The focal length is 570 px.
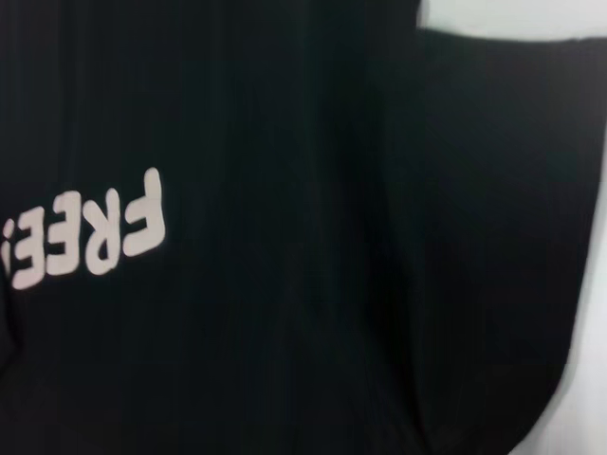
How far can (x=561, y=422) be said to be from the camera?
0.633ft

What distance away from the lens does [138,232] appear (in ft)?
1.09

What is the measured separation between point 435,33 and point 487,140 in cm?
5.4

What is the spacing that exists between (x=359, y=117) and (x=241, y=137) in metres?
0.07

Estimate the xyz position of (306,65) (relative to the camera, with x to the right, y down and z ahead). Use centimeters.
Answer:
(-0.1, -7.9, 27.6)

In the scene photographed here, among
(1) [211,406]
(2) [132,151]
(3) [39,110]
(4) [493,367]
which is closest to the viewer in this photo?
(4) [493,367]

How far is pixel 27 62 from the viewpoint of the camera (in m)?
0.44

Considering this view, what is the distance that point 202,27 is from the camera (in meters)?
0.33

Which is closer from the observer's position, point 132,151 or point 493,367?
point 493,367

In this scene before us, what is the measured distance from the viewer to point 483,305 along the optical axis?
0.697 ft

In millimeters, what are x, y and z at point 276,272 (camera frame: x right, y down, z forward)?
(-15, 20, 269)

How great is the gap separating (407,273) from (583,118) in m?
0.09

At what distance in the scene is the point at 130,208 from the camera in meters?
0.34

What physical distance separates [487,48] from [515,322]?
0.11 m

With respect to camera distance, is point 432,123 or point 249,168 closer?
point 432,123

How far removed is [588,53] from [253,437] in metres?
0.21

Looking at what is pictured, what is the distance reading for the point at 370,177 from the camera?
247 mm

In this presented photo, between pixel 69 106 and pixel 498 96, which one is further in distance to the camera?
pixel 69 106

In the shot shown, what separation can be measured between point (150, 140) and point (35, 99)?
0.14m

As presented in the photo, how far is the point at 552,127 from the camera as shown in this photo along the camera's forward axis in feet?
0.68

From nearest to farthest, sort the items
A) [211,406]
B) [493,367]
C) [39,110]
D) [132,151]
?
[493,367], [211,406], [132,151], [39,110]

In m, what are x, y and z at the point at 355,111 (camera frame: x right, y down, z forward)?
(0.021, -0.053, 0.256)

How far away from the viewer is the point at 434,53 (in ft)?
0.78
